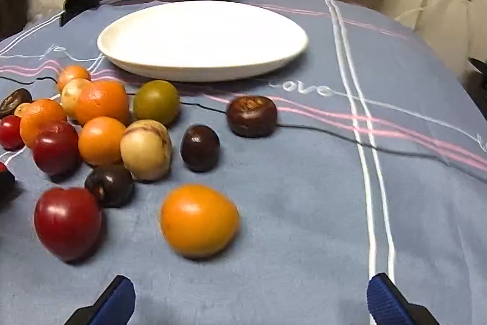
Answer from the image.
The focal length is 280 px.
Input: If the arm picks up objects in order from the right of the image to the left, which does it grab first, the red fruit seen at (67, 219) or the orange fruit seen at (198, 221)?
A) the red fruit B) the orange fruit
Output: B
Input: From the camera's spot, on which side of the red fruit seen at (67, 219) should I tell someone to look for the orange fruit seen at (198, 221), left or right?
A) left B) right
Output: B
